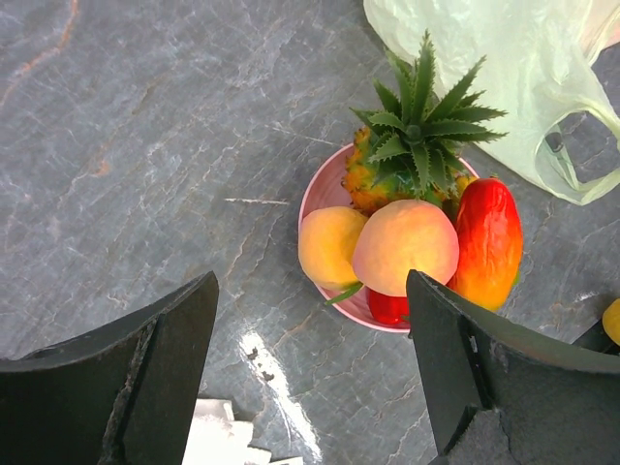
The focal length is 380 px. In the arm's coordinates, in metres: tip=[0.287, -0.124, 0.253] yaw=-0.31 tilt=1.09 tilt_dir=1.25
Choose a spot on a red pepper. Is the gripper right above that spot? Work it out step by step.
Red pepper: pixel (390, 310)
Spot straight below the gripper: (312, 301)
Gap right in the picture ≈ 0.069 m
Gap up in the picture ≈ -0.011 m
Picture right, in the arm's axes = (cos(yaw), sin(yaw)) = (cos(-0.31), sin(-0.31)) = (0.952, -0.305)
Picture up, in the arm's axes = (-sin(yaw), cos(yaw)) = (0.305, 0.952)
Move = gap right × picture right + gap up × picture up = 0.069 × (0.952, -0.305) + (-0.011) × (0.305, 0.952) = (0.062, -0.032) m
New position = tip + move = (0.287, -0.124) + (0.062, -0.032) = (0.349, -0.156) m
Distance to move = √(0.062² + (-0.032)²) = 0.070 m
Lined up (within 0.02 m)? 0.070 ≥ 0.02, so no
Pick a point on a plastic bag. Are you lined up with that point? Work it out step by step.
Plastic bag: pixel (541, 46)
Spot straight below the gripper: (312, 301)
Gap right in the picture ≈ 0.234 m
Gap up in the picture ≈ 0.252 m
Picture right, in the arm's axes = (cos(yaw), sin(yaw)) = (cos(-0.31), sin(-0.31)) = (0.952, -0.305)
Picture up, in the arm's axes = (-sin(yaw), cos(yaw)) = (0.305, 0.952)
Move = gap right × picture right + gap up × picture up = 0.234 × (0.952, -0.305) + 0.252 × (0.305, 0.952) = (0.300, 0.169) m
New position = tip + move = (0.287, -0.124) + (0.300, 0.169) = (0.587, 0.045) m
Distance to move = √(0.300² + 0.169²) = 0.344 m
Lined up (within 0.02 m)? 0.344 ≥ 0.02, so no
